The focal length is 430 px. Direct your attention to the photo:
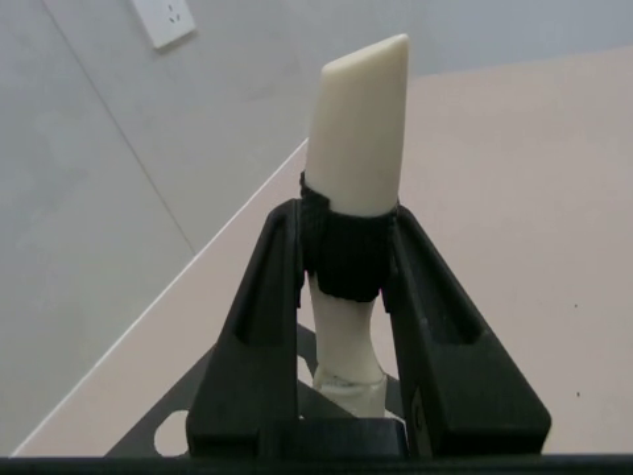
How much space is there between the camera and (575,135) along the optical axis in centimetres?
62.4

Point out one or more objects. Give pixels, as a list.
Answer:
- white handle (359, 132)

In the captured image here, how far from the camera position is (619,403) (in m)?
0.304

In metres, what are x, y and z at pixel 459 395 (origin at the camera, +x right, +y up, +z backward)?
(0.022, -0.024, -0.064)

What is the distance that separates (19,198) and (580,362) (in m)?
0.557

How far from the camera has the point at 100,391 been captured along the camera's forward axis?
19.27 inches

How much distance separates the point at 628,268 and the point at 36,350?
0.611m

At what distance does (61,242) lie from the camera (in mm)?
488

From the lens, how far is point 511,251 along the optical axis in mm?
466

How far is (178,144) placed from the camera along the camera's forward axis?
63.6cm

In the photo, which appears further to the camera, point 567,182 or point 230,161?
point 230,161

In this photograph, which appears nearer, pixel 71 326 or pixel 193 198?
pixel 71 326

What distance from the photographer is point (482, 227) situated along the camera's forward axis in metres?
0.516

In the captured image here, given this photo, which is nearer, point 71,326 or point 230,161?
point 71,326

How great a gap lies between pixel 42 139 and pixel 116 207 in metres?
0.115

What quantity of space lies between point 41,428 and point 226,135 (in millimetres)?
484

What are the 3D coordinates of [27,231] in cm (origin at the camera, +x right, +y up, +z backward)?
(-31.4, 0.6, -45.7)

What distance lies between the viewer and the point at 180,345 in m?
0.515
